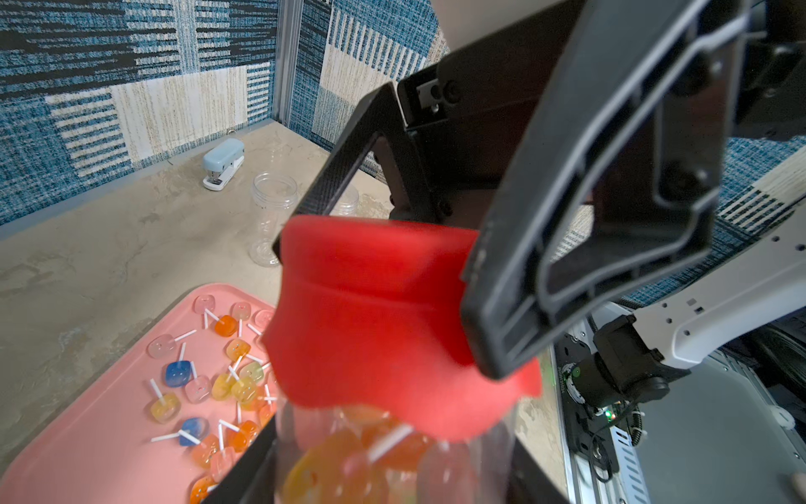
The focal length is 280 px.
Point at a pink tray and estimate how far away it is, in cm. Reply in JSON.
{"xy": [90, 460], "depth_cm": 22.5}
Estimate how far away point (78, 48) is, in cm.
33.1
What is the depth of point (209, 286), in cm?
34.8
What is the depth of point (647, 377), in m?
0.351
